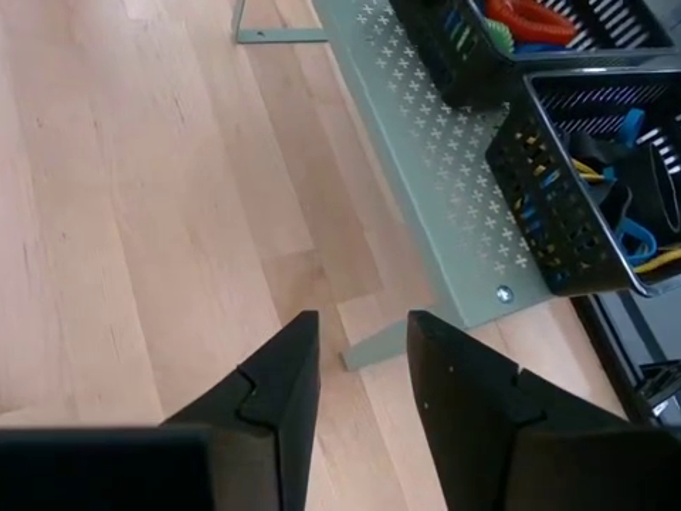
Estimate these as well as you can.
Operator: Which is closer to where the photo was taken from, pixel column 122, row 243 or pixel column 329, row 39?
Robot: pixel column 329, row 39
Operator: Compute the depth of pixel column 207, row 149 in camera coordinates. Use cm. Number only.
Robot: 37.0
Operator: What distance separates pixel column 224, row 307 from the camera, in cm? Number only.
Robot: 33.0
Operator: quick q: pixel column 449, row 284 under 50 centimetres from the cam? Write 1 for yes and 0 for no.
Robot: 1
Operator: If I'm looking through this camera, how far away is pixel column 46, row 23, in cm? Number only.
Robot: 35.6
